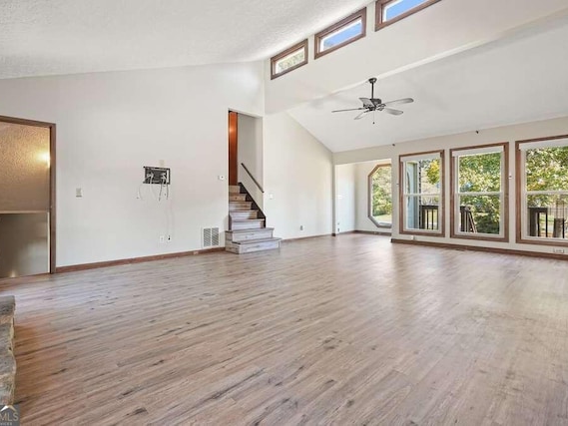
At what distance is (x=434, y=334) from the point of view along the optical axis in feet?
8.03

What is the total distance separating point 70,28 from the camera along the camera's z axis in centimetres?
302

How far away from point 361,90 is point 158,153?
423 centimetres

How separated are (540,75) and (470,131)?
6.40 ft

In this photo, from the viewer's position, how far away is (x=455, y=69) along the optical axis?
527 centimetres

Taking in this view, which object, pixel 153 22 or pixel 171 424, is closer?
pixel 171 424

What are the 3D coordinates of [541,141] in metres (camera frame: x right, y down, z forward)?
(5.01, -1.40, 6.07)

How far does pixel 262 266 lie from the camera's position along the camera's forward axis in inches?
197

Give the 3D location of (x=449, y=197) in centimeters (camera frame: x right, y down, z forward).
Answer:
(391, -38, 729)

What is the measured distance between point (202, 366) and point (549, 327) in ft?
9.24

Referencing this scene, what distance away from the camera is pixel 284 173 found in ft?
26.7

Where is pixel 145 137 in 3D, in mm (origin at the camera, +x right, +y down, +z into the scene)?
(-2484, -1356, 5365)

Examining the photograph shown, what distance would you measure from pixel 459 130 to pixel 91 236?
25.4 ft

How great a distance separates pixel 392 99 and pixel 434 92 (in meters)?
0.77

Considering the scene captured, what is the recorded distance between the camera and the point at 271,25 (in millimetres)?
4914

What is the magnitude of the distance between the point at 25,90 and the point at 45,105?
0.27m

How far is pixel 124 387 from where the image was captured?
169cm

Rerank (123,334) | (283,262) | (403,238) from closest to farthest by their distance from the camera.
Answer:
(123,334)
(283,262)
(403,238)

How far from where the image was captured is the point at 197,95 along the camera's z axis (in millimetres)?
6062

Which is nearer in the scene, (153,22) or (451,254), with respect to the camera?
(153,22)

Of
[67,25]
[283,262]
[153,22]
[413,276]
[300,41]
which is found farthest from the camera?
[300,41]

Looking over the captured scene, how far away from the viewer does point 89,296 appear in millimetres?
3376
